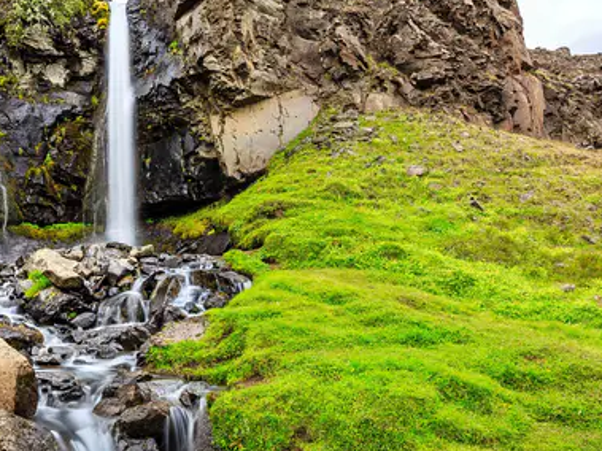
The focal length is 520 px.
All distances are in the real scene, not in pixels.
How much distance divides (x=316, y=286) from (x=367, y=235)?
6.10m

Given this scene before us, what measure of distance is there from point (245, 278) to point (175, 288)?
8.78 ft

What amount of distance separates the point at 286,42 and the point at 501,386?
32329 mm

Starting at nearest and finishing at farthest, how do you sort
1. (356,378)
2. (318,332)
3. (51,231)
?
(356,378), (318,332), (51,231)

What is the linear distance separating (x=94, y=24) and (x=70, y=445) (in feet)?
117

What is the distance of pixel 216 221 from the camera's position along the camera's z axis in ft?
94.5

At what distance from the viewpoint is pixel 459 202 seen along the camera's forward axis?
2653 cm

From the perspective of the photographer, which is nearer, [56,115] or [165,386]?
[165,386]

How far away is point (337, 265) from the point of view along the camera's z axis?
800 inches

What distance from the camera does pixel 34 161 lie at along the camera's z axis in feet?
106

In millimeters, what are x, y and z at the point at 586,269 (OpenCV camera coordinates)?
(9541, 1310, 19521)

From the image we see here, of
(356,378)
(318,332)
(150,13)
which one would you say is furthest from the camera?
(150,13)

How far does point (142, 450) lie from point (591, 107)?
180ft

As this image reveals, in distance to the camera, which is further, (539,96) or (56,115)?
(539,96)

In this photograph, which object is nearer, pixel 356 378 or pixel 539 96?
pixel 356 378

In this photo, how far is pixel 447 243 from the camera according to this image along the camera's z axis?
868 inches

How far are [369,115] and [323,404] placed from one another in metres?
30.4

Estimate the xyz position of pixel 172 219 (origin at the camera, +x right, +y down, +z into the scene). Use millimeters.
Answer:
(-8771, -448, 34365)

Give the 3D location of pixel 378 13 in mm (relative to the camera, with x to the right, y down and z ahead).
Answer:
(6320, -17684, 42405)

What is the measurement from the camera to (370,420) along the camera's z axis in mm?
9748

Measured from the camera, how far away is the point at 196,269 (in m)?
20.8

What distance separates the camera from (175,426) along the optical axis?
1081cm

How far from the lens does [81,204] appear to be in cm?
3420
